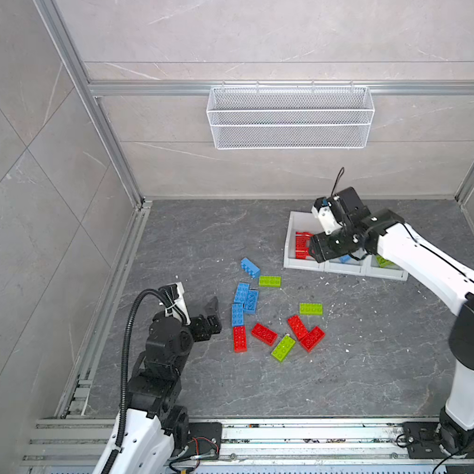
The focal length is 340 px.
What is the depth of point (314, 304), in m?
0.956
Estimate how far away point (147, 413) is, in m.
0.550
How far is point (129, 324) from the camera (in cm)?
55.1
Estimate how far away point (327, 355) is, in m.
0.877
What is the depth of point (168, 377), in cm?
61.4
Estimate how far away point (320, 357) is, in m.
0.875
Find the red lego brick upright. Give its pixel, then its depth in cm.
(240, 334), 89.4 cm
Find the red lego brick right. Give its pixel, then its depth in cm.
(312, 338), 88.7 cm
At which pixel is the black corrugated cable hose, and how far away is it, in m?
(154, 291), 0.626 m
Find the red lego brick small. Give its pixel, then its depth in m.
(266, 335), 0.891 m
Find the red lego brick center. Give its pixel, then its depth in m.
(295, 323), 0.911 m
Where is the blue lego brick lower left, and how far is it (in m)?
(238, 308), 0.939 m
